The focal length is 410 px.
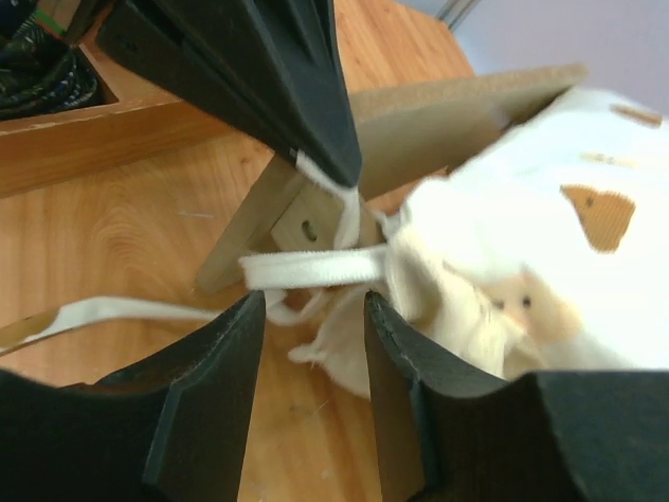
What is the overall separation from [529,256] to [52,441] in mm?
135

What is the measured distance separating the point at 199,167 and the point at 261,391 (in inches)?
6.16

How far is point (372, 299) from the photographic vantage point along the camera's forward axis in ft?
0.436

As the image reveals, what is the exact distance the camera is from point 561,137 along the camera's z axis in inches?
9.64

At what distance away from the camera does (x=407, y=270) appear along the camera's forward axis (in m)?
0.135

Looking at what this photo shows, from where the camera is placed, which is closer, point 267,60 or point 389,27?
point 267,60

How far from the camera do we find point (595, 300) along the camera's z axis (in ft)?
0.431

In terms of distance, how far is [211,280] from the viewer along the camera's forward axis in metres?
0.226

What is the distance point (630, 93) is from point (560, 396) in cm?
63.5

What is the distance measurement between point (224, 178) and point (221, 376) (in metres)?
0.227

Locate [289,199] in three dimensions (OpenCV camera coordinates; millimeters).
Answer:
(-19, -21, 171)

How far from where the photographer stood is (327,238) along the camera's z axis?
168 millimetres

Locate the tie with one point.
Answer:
(313, 268)

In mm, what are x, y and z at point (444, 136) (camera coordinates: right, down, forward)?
(63, -66, 236)

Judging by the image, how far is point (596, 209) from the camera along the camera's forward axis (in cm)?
15.9

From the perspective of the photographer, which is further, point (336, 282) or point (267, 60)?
point (336, 282)

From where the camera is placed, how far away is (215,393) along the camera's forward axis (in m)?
0.083

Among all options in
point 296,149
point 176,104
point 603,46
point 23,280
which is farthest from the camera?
point 603,46
